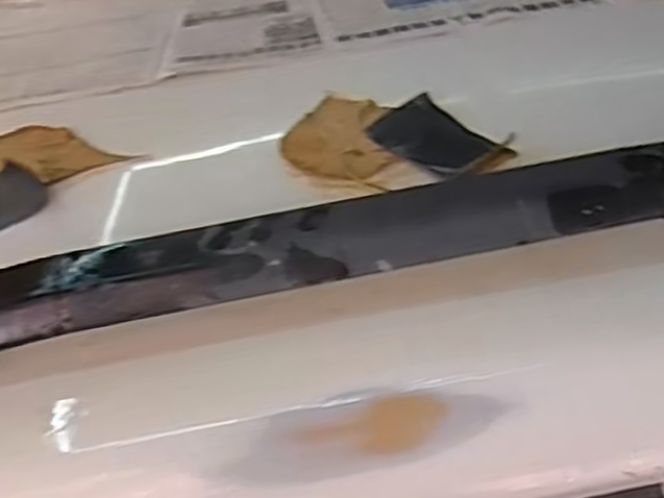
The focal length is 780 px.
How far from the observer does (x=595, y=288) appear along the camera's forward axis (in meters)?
0.49

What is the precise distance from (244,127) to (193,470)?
0.36m

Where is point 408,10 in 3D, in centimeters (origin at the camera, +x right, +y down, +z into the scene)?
(8.8, -27.3, 87.4)

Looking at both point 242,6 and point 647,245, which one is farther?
point 242,6

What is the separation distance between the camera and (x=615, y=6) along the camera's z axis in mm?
790

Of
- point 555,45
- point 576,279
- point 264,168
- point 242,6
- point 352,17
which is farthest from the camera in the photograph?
point 242,6

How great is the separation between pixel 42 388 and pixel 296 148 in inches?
10.38

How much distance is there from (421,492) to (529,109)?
0.37m

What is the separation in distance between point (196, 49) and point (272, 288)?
0.49 meters

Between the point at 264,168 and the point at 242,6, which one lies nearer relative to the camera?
the point at 264,168

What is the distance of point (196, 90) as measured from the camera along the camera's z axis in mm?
768

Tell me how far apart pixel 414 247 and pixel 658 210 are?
0.14 metres

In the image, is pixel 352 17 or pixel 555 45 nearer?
pixel 555 45

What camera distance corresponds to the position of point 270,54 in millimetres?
822

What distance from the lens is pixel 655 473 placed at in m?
0.42

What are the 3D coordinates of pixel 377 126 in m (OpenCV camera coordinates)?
(0.038, -0.101, 0.632)

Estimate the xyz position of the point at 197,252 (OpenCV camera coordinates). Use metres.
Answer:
(-0.078, 0.001, 0.459)

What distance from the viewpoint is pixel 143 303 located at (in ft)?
1.49

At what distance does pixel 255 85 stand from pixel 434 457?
17.87 inches

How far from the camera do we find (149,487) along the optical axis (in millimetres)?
435

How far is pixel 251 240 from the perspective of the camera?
0.46 meters

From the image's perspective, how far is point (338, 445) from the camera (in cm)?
43.3

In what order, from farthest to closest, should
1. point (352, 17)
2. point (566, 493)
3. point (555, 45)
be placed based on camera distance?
point (352, 17) > point (555, 45) > point (566, 493)
